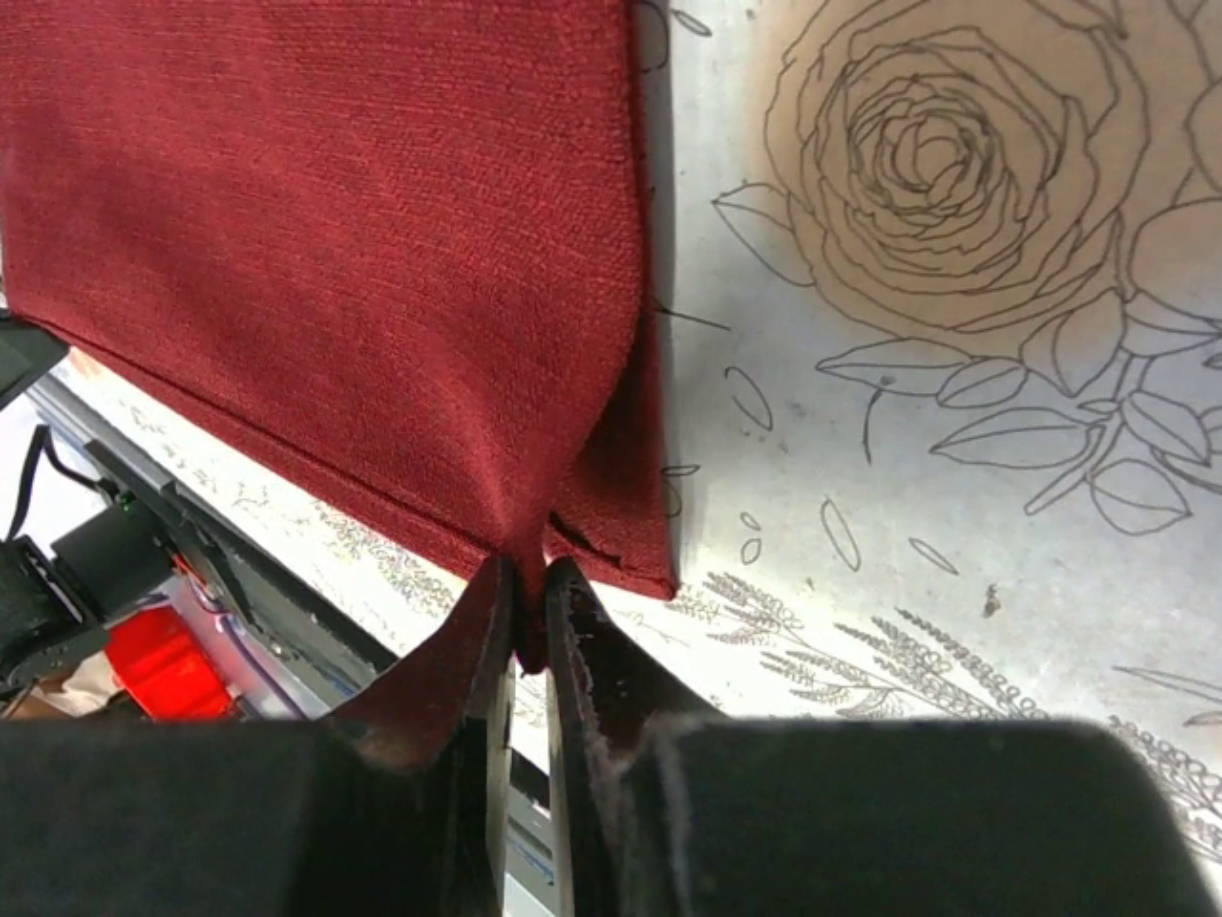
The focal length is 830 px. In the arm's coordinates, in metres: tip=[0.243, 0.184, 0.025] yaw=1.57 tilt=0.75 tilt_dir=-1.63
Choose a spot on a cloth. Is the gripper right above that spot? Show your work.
Cloth: at (317, 182)
Where the gripper would land: (585, 522)
Offset right in the picture ≈ -0.065 m
Offset up in the picture ≈ 0.046 m
Picture right, in the arm's axes = (cos(yaw), sin(yaw)) = (cos(1.57), sin(1.57)) = (0.001, 1.000)
Picture up, in the arm's axes = (-sin(yaw), cos(yaw)) = (-1.000, 0.001)
Move = offset right × picture right + offset up × picture up = -0.065 × (0.001, 1.000) + 0.046 × (-1.000, 0.001) = (-0.046, -0.065) m
Goal = tip + move = (0.243, 0.184) + (-0.046, -0.065) = (0.197, 0.119) m
Distance to move = √((-0.046)² + (-0.065)²) = 0.080 m
Lined up (within 0.02 m)? 0.080 ≥ 0.02, so no
